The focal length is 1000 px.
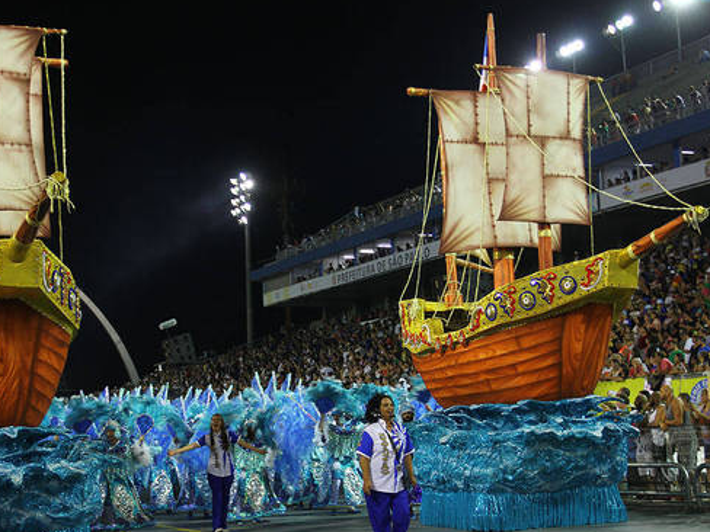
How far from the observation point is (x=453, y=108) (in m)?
20.8

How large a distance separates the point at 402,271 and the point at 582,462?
1047 inches

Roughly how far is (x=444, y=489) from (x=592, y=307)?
116 inches

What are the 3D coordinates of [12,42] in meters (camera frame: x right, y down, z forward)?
(-4.24, -2.77, 12.25)

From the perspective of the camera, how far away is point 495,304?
1303 cm

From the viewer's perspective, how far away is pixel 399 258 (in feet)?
124

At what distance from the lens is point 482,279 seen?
3734 centimetres

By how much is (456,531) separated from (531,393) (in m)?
1.97

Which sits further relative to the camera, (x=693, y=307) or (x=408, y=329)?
(x=693, y=307)

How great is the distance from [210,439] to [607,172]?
21118 millimetres

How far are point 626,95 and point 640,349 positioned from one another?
1603cm

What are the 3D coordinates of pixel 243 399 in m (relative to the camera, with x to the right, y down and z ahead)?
(-1.67, 2.00, 14.97)

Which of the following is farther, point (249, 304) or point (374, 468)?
point (249, 304)

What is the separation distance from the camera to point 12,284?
30.4 ft

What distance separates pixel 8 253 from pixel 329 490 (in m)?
8.15

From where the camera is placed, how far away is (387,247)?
40.6m

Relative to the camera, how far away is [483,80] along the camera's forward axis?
20950mm

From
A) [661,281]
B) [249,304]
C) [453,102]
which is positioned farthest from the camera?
[249,304]

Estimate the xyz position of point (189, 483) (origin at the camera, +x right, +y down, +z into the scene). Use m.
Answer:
(-2.65, 3.49, 15.98)

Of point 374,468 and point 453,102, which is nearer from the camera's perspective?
point 374,468

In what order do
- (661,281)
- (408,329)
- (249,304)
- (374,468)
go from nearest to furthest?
(374,468), (408,329), (661,281), (249,304)

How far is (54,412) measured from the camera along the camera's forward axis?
15.4 m

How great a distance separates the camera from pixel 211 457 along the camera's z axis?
12647mm
